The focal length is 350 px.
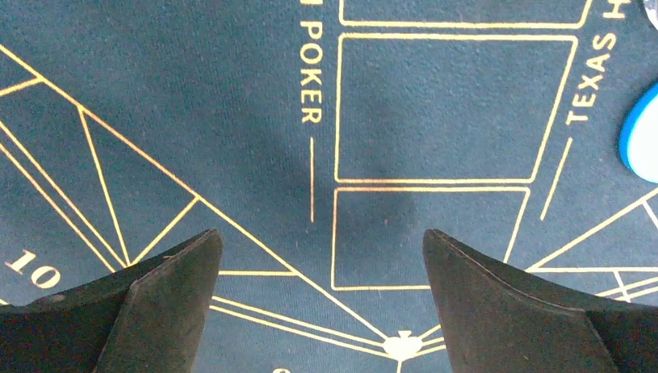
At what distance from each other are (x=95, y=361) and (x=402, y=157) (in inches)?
4.76

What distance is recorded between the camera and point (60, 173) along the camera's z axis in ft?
0.486

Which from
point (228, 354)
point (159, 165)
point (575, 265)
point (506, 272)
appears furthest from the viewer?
point (228, 354)

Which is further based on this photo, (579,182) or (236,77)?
(579,182)

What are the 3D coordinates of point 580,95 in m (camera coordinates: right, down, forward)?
(0.100, -0.036, 0.137)

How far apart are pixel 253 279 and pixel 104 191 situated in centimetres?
8.0

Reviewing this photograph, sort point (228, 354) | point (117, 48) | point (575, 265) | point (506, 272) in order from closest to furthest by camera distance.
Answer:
point (506, 272), point (117, 48), point (575, 265), point (228, 354)

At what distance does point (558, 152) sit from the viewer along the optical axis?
14.8 centimetres

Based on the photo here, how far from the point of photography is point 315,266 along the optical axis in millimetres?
174

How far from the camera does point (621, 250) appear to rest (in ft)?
0.568

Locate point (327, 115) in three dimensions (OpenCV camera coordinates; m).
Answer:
(-0.001, -0.028, 0.139)

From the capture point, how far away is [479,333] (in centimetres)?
9.5

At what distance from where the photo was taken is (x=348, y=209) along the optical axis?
0.523 feet

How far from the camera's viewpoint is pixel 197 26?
12.3 centimetres

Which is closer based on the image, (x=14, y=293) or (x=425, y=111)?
(x=425, y=111)

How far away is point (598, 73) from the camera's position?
0.437 feet

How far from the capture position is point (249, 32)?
4.90 inches

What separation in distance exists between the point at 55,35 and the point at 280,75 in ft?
0.266

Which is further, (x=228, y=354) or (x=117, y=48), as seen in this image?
(x=228, y=354)

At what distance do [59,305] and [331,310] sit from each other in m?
0.141

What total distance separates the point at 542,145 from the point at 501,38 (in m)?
0.050

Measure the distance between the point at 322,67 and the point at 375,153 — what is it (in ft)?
0.135

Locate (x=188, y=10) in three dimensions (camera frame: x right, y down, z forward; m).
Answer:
(-0.049, -0.061, 0.121)
